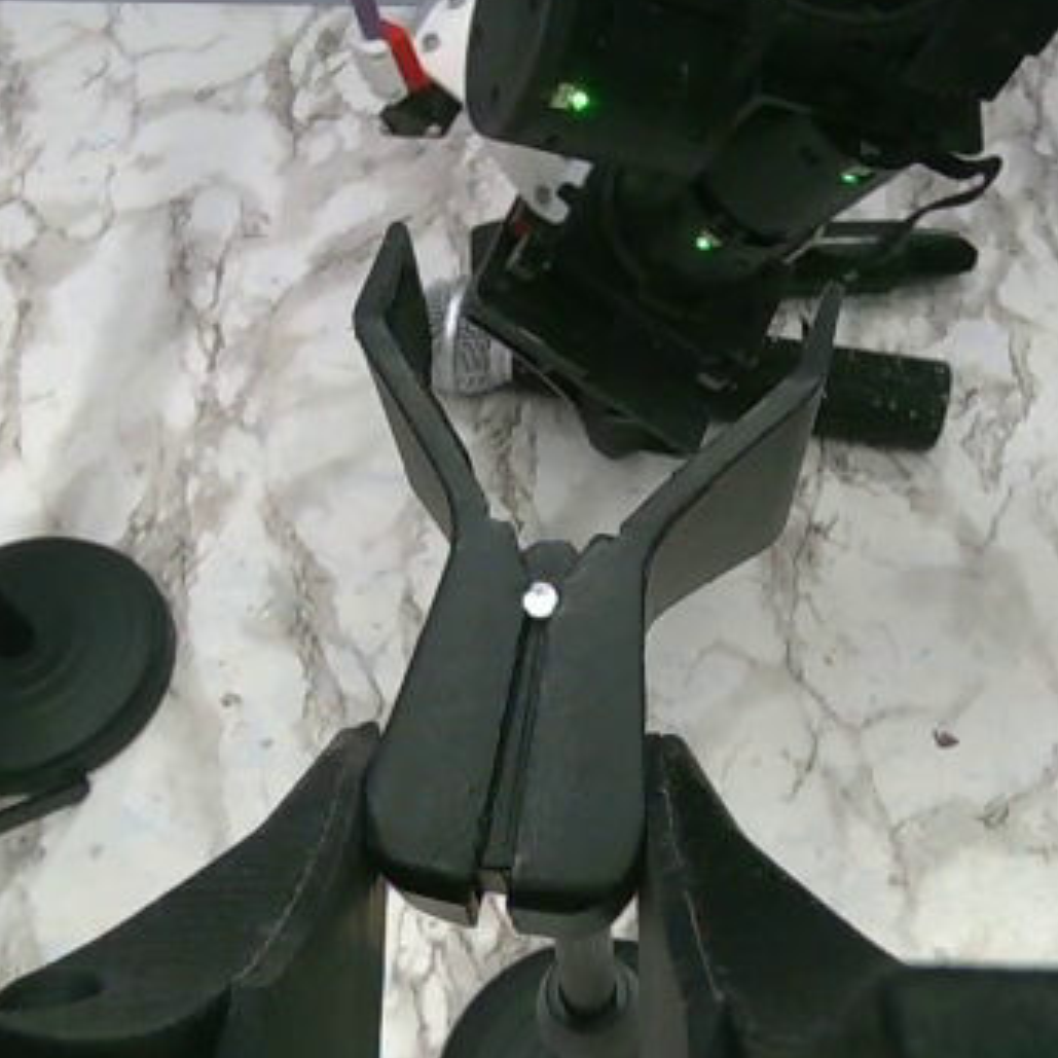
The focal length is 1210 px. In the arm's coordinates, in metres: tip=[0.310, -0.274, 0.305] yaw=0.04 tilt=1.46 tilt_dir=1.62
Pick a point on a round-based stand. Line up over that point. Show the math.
Round-based stand: pixel (4, 726)
Where the gripper would land: (520, 763)
Error right in the image ≈ -0.229 m
Error up in the image ≈ 0.148 m
Image right, in the arm's axes = (cos(yaw), sin(yaw)) = (cos(0.04), sin(0.04)) = (0.999, 0.040)
Image up, in the arm's axes = (-sin(yaw), cos(yaw)) = (-0.040, 0.999)
Move = error right × image right + error up × image up = -0.229 × (0.999, 0.040) + 0.148 × (-0.040, 0.999) = (-0.235, 0.139) m
Target = tip + move = (0.310, -0.274) + (-0.235, 0.139) = (0.075, -0.135) m
Distance to move = √((-0.235)² + 0.139²) = 0.273 m
Lined up before the move (within 0.02 m)? 0.273 ≥ 0.02, so no
